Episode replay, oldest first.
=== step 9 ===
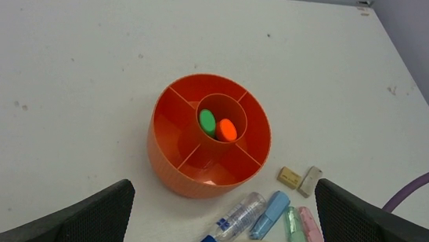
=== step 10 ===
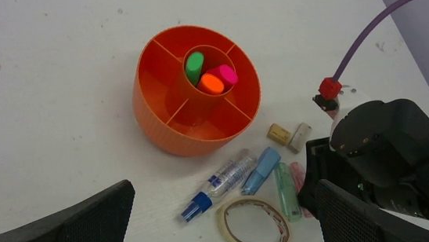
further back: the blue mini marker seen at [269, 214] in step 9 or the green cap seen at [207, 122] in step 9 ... the blue mini marker
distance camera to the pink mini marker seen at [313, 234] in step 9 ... 447 mm
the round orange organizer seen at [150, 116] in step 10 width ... 159 mm
